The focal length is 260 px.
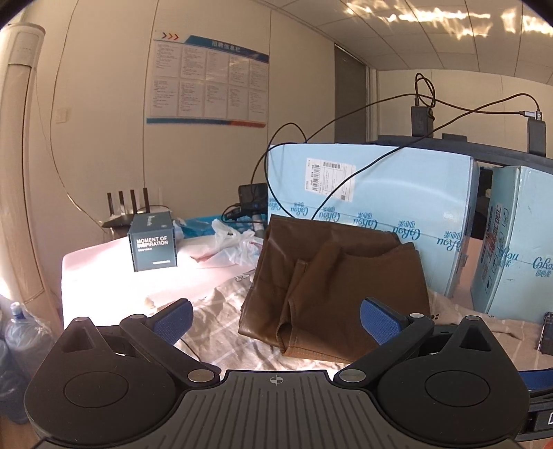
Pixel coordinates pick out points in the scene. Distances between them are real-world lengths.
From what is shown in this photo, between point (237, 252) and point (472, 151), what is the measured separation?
54.9 centimetres

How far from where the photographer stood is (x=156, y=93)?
1.503m

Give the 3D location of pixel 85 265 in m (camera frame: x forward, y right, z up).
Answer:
(0.542, -0.508, -0.071)

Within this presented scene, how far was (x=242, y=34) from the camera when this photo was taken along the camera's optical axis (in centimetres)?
181.8

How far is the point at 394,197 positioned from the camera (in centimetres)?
41.3

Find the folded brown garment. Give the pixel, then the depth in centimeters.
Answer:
(339, 283), 33.9 centimeters

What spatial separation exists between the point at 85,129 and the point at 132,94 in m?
0.411

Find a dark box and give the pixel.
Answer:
(152, 247)

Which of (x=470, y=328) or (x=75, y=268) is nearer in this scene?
(x=470, y=328)

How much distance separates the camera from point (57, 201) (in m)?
1.179

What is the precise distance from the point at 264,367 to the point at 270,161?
0.498 meters

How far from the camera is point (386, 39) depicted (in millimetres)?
2340

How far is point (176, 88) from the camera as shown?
5.251 ft

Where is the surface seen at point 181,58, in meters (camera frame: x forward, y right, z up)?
(1.539, -0.747, 1.389)

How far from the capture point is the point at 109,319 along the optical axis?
336 millimetres

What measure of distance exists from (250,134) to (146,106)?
3.284 ft

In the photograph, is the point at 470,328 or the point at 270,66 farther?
the point at 270,66

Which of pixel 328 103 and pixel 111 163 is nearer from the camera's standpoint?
pixel 111 163

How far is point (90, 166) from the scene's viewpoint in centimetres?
130.9
